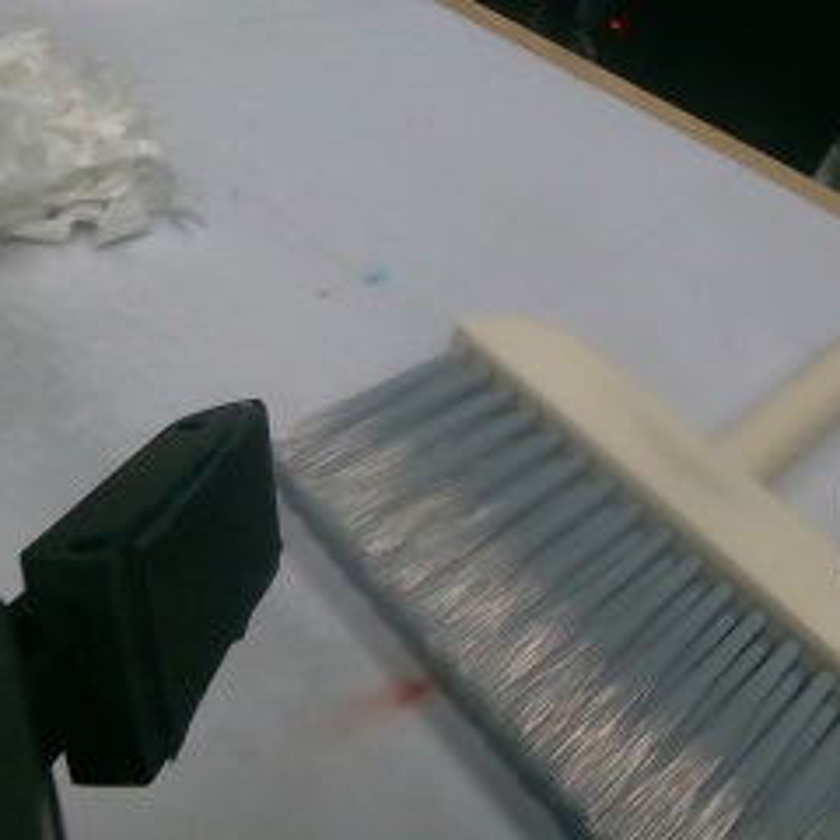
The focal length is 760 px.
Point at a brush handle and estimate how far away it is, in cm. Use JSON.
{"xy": [789, 418], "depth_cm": 27.2}
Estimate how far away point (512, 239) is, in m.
0.310
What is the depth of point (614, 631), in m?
0.182
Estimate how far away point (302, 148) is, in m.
0.314
